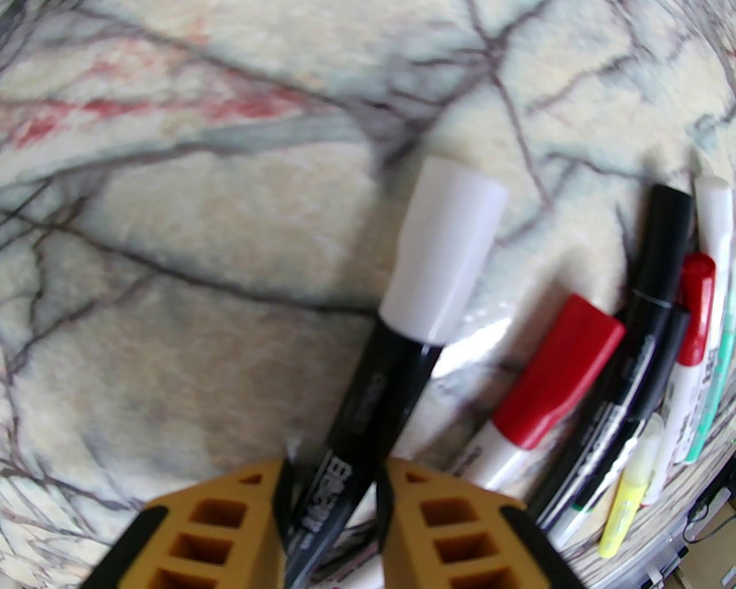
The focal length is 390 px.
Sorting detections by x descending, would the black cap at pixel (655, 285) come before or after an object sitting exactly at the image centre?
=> before
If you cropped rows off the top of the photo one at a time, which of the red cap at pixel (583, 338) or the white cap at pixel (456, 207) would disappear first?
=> the white cap
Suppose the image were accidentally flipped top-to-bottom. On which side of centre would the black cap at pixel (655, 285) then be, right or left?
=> right
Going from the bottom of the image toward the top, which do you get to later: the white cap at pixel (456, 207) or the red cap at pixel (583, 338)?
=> the white cap
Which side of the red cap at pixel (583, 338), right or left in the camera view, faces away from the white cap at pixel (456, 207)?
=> right
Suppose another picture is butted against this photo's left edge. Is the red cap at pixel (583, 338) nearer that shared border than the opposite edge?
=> no
